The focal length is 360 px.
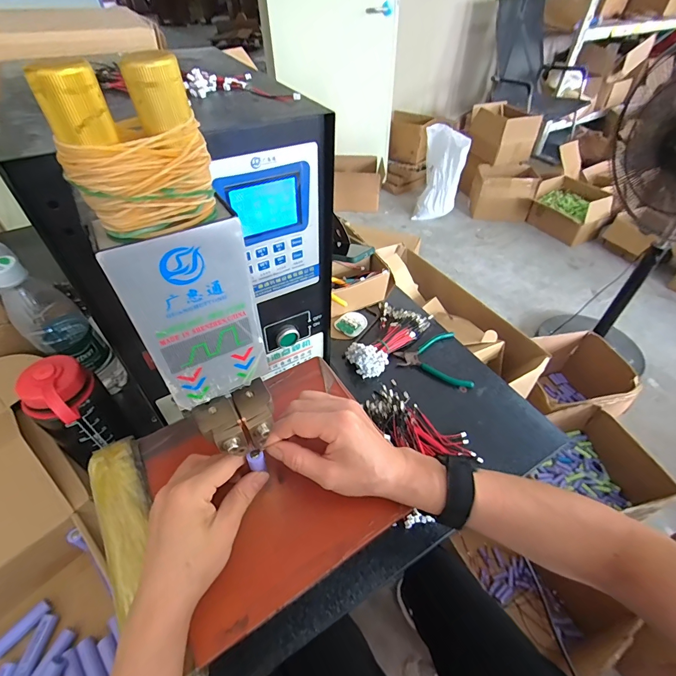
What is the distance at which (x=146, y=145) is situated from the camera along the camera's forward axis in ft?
0.49

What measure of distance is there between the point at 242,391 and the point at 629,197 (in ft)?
4.93

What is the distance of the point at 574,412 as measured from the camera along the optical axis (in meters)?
1.17

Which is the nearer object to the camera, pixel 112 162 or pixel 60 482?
pixel 112 162

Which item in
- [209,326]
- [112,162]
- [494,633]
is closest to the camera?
[112,162]

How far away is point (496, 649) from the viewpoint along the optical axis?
0.53m

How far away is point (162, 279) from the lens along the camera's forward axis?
18.5 cm

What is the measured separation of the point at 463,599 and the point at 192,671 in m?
0.49

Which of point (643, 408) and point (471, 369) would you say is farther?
point (643, 408)

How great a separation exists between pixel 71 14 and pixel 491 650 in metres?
1.04

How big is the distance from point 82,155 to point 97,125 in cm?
1.4

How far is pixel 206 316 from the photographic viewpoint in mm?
213

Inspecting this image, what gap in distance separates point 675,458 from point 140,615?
187.0 cm

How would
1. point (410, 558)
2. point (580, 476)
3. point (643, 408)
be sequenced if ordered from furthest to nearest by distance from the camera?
point (643, 408)
point (580, 476)
point (410, 558)

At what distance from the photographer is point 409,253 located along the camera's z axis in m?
1.46

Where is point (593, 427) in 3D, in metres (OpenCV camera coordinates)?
(0.846, 0.294, 1.197)

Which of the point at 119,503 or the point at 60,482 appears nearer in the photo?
the point at 119,503

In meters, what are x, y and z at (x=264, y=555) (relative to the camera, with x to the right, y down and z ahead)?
(-0.060, 0.177, 0.295)

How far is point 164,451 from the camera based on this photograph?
0.36 metres

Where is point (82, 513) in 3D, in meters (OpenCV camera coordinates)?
(-0.258, 0.177, 0.366)

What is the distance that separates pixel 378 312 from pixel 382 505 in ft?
1.38

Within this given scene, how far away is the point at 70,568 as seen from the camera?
387 millimetres

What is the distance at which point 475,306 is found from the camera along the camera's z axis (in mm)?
1222
